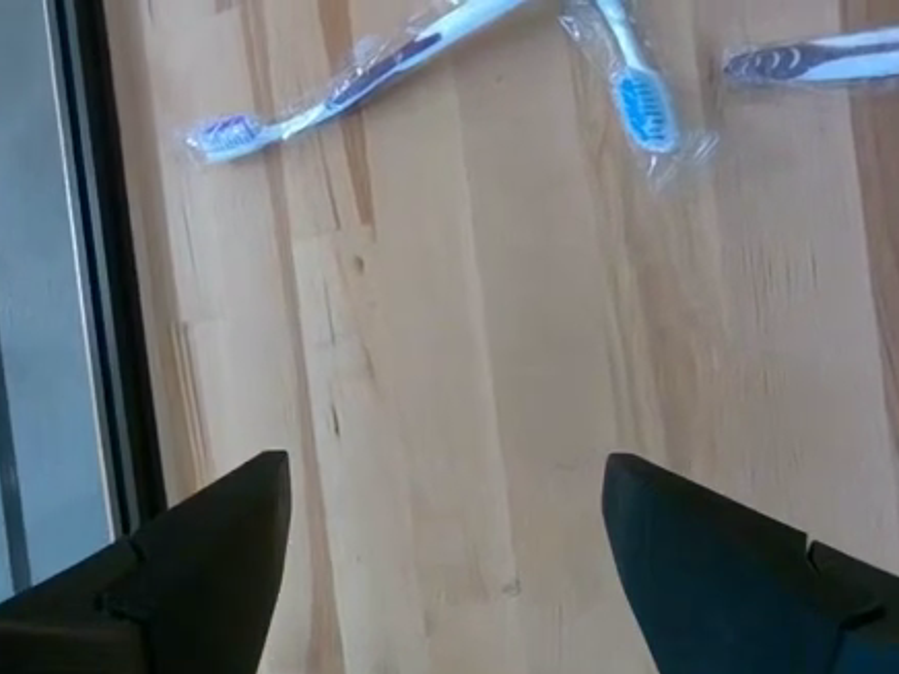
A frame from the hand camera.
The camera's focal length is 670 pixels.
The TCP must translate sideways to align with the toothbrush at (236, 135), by 8.6 cm left.
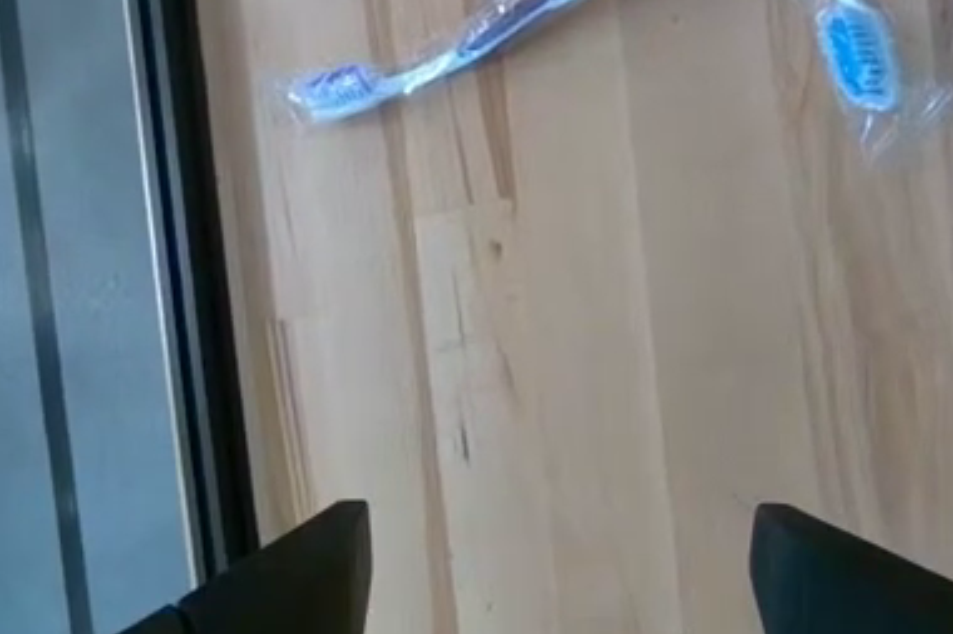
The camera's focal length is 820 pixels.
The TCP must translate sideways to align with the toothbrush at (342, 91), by 7.1 cm left.
